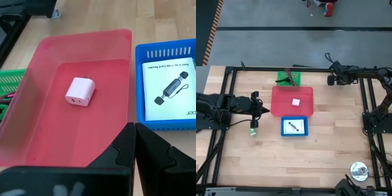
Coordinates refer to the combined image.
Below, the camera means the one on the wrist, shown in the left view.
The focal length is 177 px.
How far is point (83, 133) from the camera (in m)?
0.297
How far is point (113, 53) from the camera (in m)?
0.372
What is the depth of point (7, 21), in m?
0.531
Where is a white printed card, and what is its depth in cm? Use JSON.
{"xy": [173, 89], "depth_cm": 27.4}
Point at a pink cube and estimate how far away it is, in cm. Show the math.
Position in the image: (80, 91)
Edge pixels: (74, 104), (86, 78)
Apparent size = sqrt((86 - 74)^2 + (104 - 78)^2) = 29 px
True size ≈ 5.1 cm
Depth = focal length * true size / apparent size = 177 * 5.1 / 29 = 31.1 cm
